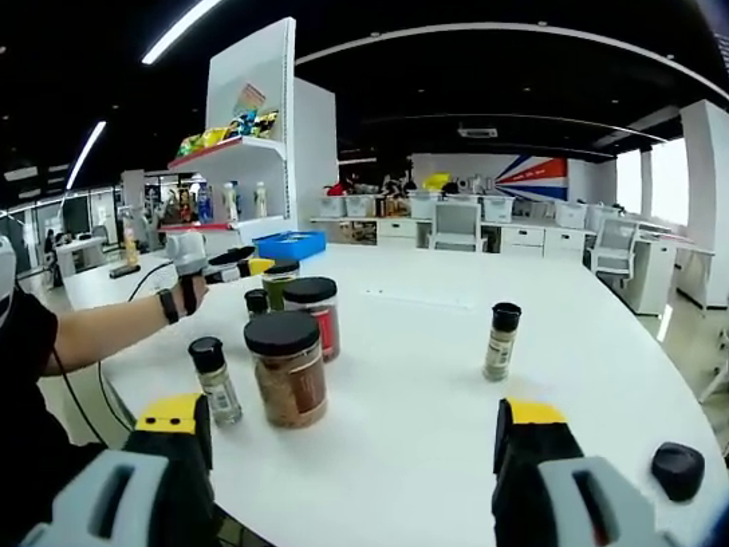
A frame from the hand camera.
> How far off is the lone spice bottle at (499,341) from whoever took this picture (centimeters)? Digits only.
34.6
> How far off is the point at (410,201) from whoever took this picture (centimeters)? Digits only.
252.5
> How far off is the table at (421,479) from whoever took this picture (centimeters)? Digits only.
21.9
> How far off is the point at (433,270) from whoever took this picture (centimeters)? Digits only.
92.2
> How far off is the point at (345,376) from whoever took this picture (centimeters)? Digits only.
39.9
